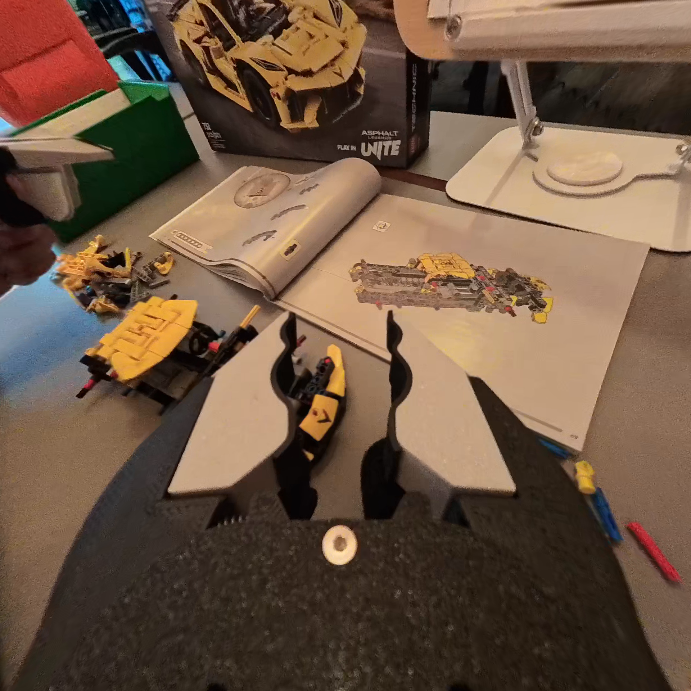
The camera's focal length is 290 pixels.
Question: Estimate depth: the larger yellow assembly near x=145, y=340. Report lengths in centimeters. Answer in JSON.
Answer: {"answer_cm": 19.8}

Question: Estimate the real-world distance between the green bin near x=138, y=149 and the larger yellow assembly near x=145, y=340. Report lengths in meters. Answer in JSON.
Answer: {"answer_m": 0.438}

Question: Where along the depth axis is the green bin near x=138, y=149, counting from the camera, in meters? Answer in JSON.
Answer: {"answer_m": 0.453}

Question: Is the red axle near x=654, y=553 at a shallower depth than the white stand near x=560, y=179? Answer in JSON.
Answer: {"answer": true}

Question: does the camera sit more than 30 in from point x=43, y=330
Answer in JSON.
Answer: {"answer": false}

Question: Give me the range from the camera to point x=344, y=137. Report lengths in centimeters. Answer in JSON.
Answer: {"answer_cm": 37.7}

